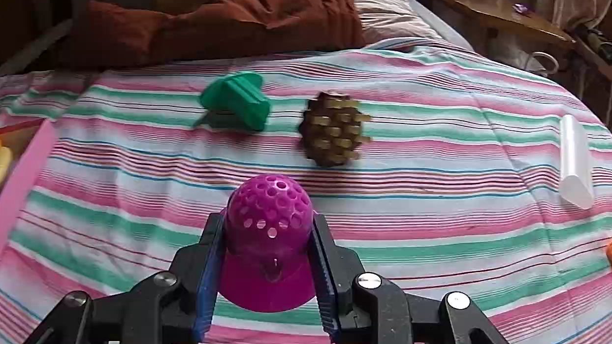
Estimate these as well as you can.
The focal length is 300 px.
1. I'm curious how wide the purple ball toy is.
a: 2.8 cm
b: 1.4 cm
a
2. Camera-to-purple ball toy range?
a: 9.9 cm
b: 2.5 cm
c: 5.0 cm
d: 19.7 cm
a
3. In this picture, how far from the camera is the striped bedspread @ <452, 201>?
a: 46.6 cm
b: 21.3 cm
b
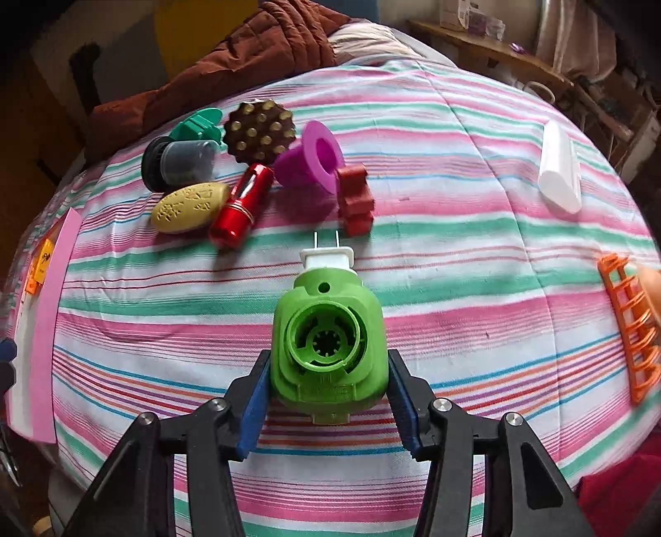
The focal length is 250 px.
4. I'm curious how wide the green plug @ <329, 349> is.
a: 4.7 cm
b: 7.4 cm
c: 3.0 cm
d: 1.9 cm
a
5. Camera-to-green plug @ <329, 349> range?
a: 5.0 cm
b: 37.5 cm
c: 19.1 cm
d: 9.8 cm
d
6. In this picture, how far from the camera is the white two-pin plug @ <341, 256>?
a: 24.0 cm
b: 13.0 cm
b
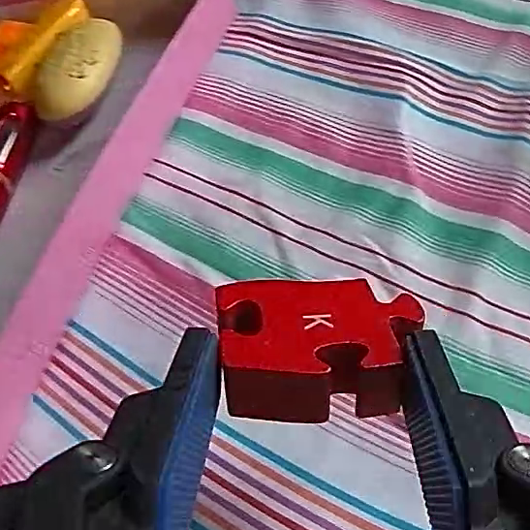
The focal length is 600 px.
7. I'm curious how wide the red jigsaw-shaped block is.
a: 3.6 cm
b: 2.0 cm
a
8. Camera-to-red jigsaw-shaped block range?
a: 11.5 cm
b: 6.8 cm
a
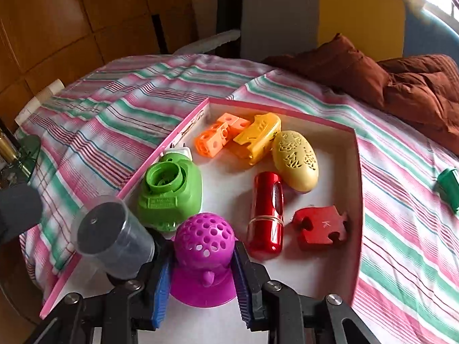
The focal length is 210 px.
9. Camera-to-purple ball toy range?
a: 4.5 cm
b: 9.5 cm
b
